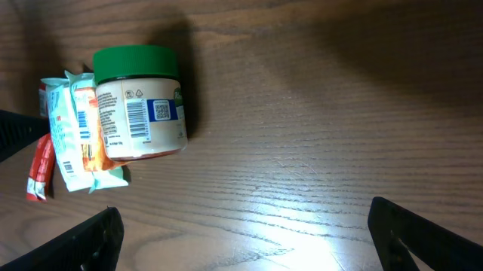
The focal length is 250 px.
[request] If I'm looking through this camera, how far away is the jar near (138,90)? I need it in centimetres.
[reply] 18.0 cm
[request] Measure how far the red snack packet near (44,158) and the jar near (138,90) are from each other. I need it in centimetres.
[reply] 21.2 cm
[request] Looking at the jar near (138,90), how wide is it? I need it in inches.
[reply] 2.4 in
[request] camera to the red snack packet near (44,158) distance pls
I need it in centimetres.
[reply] 29.8 cm
